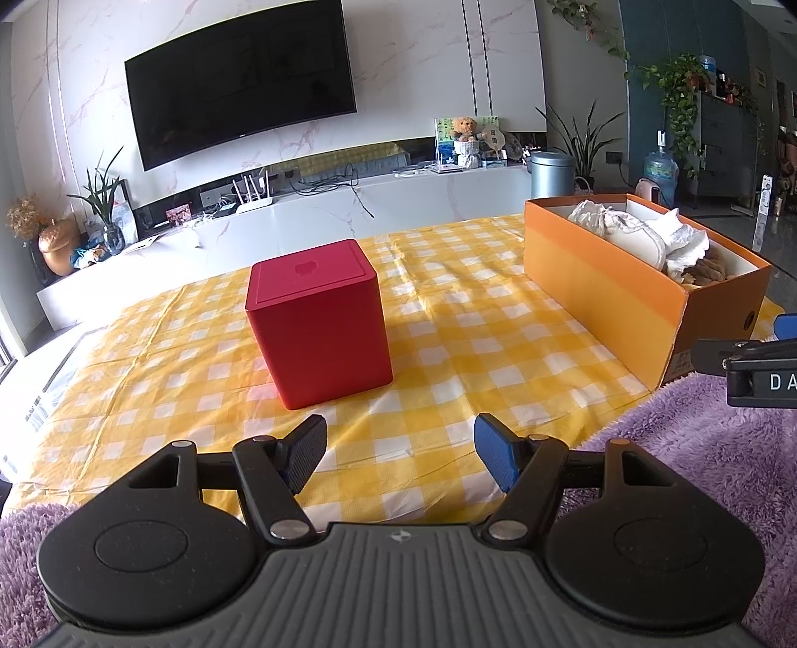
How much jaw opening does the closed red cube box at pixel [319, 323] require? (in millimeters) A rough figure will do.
115

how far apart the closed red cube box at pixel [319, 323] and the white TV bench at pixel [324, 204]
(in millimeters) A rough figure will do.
1628

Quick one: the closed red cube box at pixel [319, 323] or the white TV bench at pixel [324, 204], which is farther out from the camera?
white TV bench

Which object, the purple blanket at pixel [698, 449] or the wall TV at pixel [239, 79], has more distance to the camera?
wall TV

